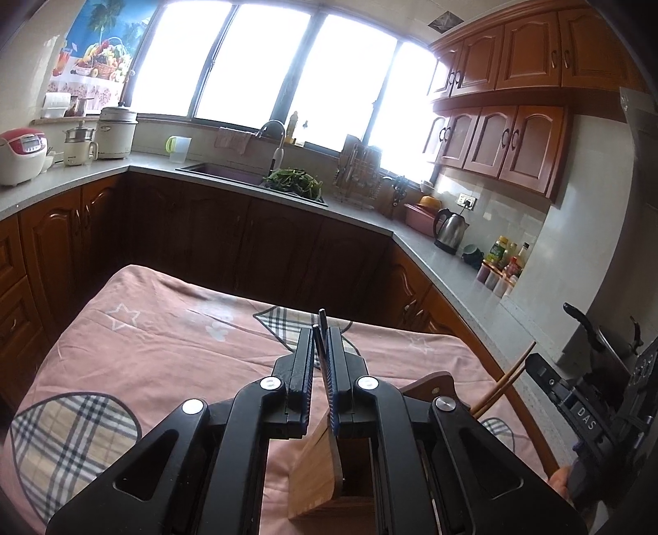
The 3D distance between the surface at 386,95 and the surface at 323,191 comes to 95.3 centimetres.
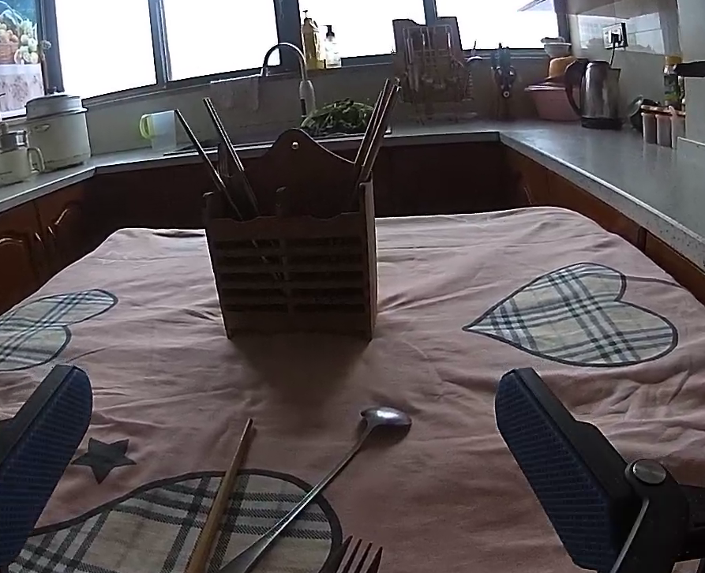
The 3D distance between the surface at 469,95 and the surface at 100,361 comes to 167.2 centimetres.
